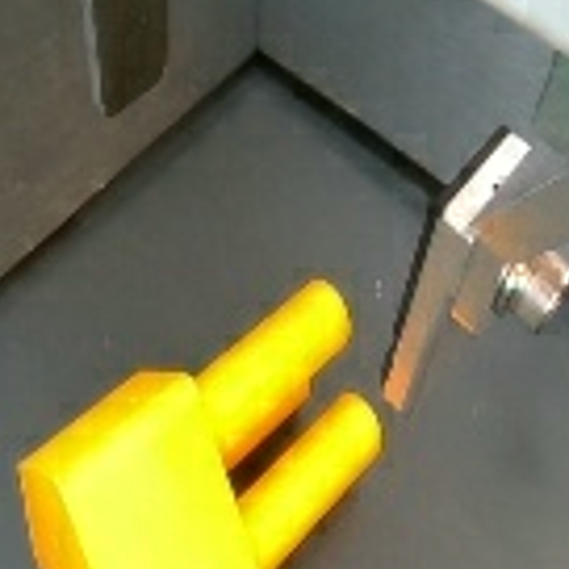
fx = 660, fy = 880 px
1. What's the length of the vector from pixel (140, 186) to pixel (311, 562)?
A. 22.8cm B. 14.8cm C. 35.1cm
B. 14.8cm
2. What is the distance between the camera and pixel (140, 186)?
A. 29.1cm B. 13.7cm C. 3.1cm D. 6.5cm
A. 29.1cm
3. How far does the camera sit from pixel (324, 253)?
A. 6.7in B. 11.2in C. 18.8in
B. 11.2in
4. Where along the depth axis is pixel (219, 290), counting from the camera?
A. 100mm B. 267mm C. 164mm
B. 267mm
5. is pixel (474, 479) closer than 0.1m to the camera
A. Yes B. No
B. No
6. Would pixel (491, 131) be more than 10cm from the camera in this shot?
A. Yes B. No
A. Yes
